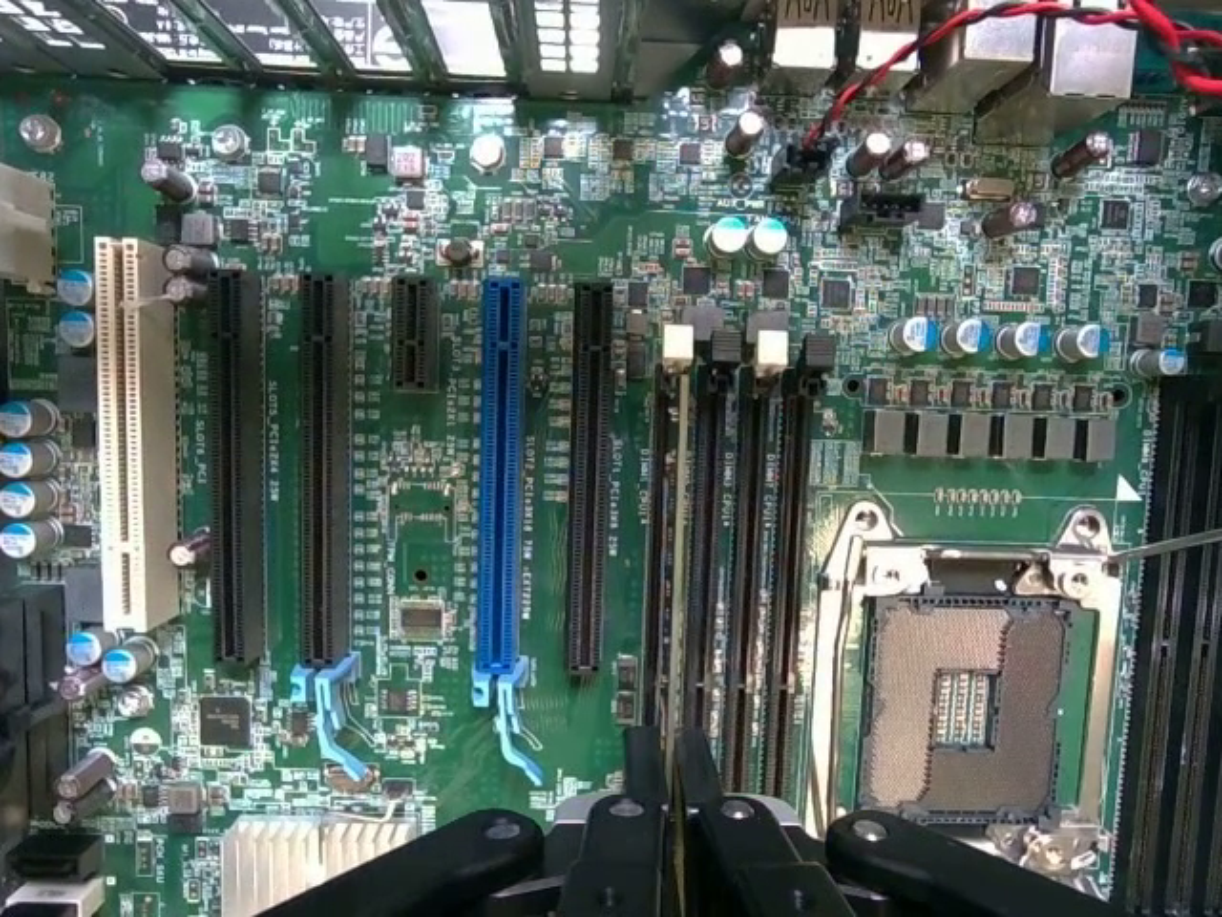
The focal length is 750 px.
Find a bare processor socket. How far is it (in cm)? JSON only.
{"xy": [976, 705], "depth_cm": 19.0}
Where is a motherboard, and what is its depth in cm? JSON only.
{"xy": [442, 478], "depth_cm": 18.2}
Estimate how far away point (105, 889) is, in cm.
18.8
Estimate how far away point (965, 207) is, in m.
0.181
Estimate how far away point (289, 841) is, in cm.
18.1
